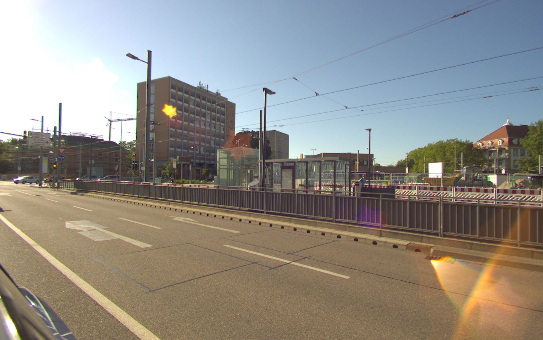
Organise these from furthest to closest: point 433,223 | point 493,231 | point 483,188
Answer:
point 483,188, point 433,223, point 493,231

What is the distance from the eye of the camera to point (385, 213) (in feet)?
25.1

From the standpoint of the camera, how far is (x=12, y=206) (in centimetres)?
1419

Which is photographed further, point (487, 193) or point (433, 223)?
point (487, 193)

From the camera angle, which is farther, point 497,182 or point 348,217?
point 497,182

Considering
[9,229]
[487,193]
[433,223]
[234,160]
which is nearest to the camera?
[433,223]

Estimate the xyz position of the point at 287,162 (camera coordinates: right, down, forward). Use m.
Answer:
(1.51, -0.46, 21.01)

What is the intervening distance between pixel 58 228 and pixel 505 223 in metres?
11.5

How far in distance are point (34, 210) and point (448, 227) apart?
52.3 ft

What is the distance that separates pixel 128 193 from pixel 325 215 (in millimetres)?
14448

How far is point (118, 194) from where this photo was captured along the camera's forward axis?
19.4m

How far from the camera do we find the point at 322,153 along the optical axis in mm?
68465

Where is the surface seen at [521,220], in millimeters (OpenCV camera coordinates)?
(5236, 1021, 5807)

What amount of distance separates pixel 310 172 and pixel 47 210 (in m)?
16.3

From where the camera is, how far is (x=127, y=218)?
11.0 m

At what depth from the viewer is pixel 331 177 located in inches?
820

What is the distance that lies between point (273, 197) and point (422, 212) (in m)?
4.83

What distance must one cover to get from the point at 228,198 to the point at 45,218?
6.82 meters

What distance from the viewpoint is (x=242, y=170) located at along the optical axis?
90.7ft

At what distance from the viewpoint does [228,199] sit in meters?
11.8

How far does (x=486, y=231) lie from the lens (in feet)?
20.2

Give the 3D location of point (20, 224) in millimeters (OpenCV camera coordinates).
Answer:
(-7881, 1715, 9004)

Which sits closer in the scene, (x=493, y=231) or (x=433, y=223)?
(x=493, y=231)
